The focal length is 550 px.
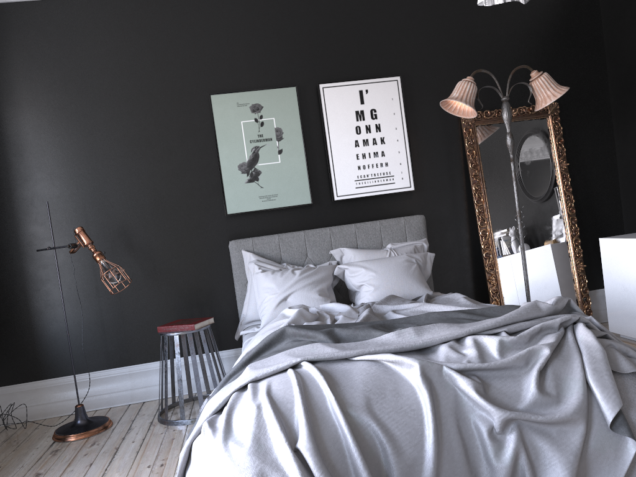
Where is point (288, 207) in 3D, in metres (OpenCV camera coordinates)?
(-0.26, -0.37, 4.94)

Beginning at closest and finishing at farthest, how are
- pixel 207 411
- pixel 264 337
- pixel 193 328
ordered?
pixel 207 411 → pixel 264 337 → pixel 193 328

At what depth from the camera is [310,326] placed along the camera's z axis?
3014 mm

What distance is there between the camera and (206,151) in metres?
4.88

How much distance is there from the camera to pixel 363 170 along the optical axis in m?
5.03

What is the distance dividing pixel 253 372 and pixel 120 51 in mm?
3405

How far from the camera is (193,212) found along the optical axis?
4.87 metres

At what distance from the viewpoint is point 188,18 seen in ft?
15.8

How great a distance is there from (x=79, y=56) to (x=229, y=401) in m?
3.59

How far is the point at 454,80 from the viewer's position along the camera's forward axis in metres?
5.18

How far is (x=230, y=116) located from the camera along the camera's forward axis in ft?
15.9

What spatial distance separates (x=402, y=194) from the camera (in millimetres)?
5141

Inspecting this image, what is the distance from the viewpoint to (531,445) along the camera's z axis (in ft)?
7.52

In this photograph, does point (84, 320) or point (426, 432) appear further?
point (84, 320)

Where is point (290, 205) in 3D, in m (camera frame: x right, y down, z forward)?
(-0.24, -0.39, 4.95)

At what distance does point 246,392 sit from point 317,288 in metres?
1.80

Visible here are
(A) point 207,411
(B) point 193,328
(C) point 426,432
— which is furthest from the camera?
(B) point 193,328

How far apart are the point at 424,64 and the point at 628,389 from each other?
3.60 meters

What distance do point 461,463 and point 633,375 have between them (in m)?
0.92

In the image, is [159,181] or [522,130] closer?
[159,181]

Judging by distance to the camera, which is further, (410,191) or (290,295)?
(410,191)

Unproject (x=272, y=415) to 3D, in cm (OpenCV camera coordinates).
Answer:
(-19, 69, 230)

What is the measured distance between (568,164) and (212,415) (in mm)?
4218
